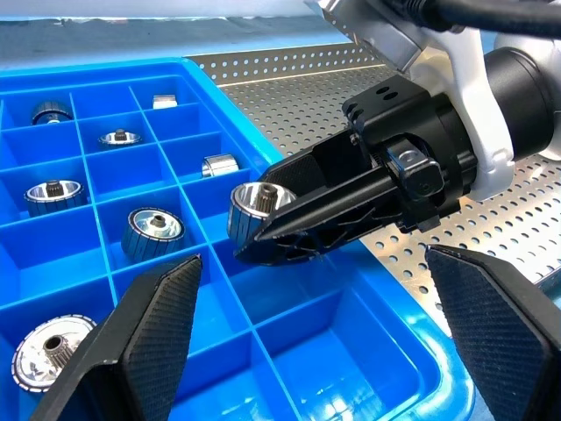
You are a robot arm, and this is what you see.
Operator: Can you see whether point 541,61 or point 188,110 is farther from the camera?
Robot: point 188,110
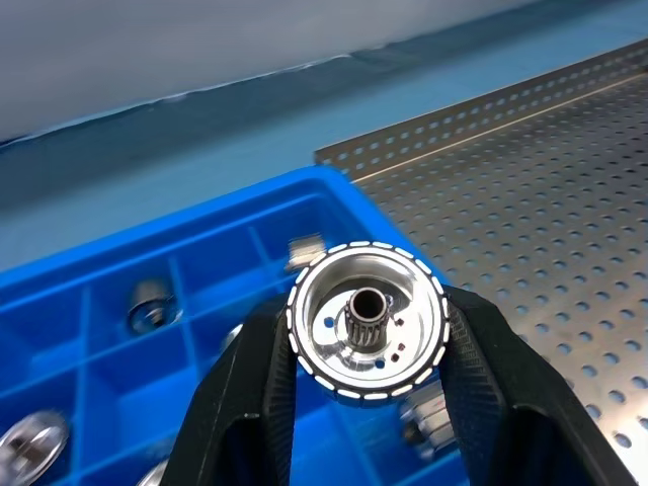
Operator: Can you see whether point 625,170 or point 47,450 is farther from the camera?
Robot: point 625,170
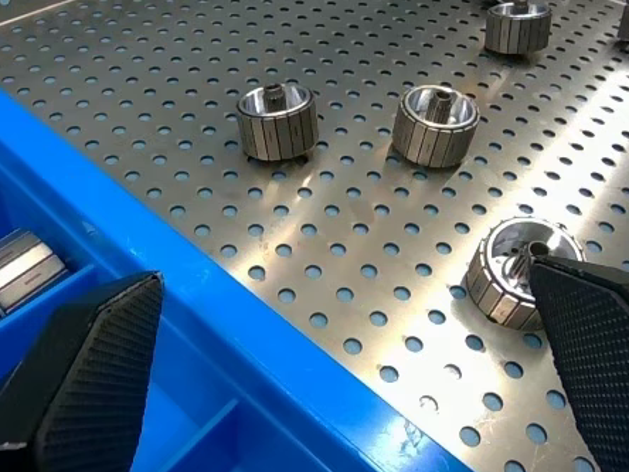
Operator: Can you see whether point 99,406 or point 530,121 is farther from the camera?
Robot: point 530,121
